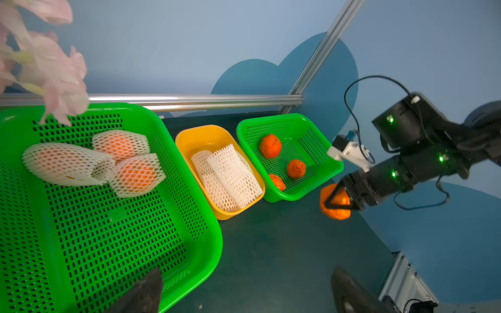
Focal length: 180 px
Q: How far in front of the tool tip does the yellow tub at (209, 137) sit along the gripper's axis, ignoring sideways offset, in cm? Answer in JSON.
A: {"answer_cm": 42.2}
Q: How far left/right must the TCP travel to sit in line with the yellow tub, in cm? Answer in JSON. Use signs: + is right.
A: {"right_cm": -11.0}
